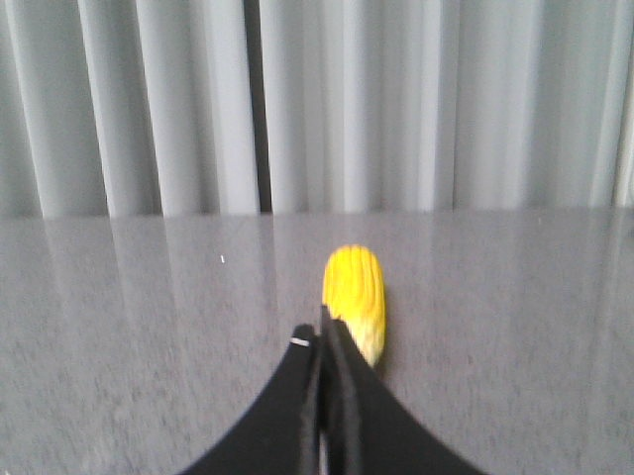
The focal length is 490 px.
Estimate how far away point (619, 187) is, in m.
0.740
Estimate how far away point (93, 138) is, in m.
0.765
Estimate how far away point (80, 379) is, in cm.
34.4
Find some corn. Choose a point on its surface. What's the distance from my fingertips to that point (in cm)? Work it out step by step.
Where the fingertips would meet: at (326, 359), depth ≈ 11.7 cm
Corn: at (353, 297), depth ≈ 35.5 cm
Forward = object depth - fingertip depth = 35.5 - 11.7 = 23.8 cm
Right of the fingertips ≈ 2.6 cm
Down from the fingertips ≈ 2.0 cm
Distance = √(forward² + right² + down²) = √(23.8² + 2.6² + 2.0²) = 24.0 cm
